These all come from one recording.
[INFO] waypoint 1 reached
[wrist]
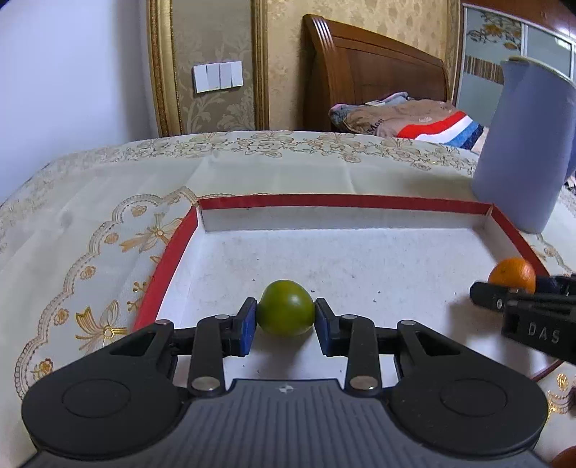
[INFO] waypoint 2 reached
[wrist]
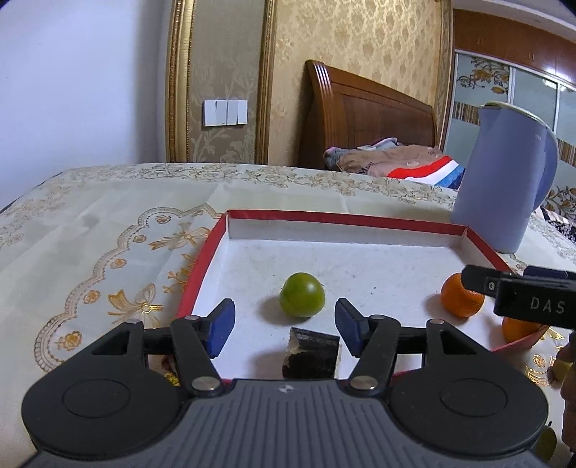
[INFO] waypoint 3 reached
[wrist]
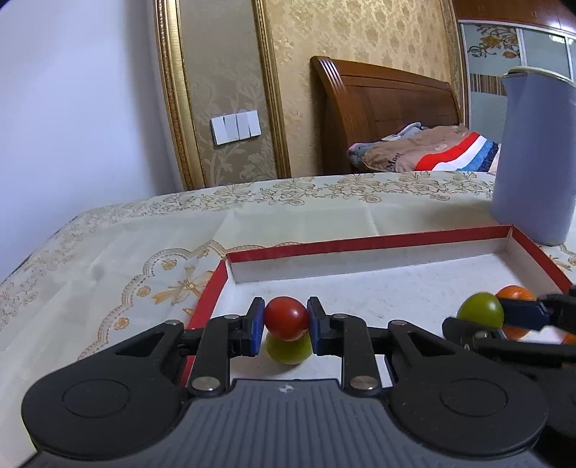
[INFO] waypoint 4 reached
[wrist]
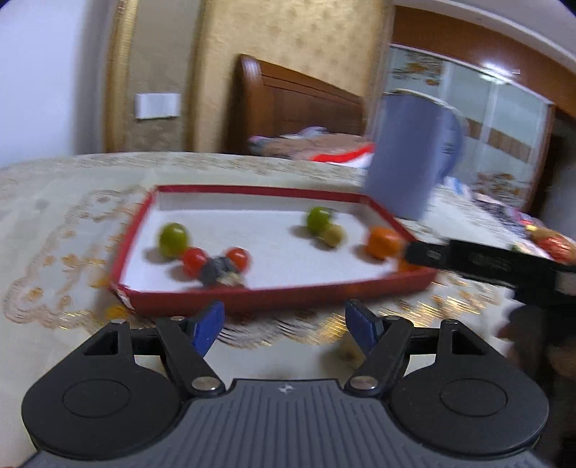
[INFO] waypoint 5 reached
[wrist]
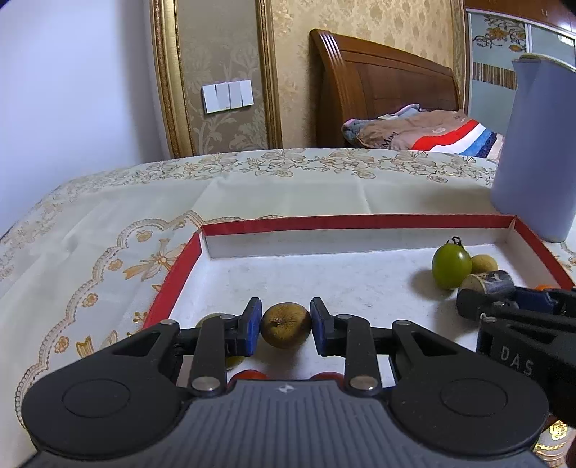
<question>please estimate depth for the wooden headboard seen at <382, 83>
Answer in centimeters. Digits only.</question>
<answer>113</answer>
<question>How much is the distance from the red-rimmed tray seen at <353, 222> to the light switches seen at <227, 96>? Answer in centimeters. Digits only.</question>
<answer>74</answer>
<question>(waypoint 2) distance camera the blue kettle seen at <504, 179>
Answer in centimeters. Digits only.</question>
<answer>31</answer>
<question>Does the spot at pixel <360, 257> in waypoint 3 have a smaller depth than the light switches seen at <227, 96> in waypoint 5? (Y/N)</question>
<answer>Y.</answer>
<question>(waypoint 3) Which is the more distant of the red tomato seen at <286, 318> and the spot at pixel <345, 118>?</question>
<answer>spot at pixel <345, 118></answer>
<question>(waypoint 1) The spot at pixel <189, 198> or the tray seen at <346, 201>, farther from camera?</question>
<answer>spot at pixel <189, 198></answer>
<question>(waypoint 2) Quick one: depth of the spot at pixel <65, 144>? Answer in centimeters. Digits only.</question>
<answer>58</answer>
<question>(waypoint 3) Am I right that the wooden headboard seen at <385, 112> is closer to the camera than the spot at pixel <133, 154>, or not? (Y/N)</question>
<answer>N.</answer>
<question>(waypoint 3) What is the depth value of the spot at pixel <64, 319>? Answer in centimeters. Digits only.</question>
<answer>23</answer>
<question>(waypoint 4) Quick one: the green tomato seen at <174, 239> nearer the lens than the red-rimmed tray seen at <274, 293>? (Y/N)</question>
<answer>N.</answer>
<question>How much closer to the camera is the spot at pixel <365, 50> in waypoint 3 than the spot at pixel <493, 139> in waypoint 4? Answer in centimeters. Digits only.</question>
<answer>133</answer>
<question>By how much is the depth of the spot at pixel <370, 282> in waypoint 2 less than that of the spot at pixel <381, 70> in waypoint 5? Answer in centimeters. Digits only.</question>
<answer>86</answer>
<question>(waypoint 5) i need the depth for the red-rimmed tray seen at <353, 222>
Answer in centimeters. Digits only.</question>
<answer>22</answer>
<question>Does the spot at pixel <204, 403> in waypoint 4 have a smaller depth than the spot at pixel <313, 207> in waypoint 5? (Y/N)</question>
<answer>Y.</answer>
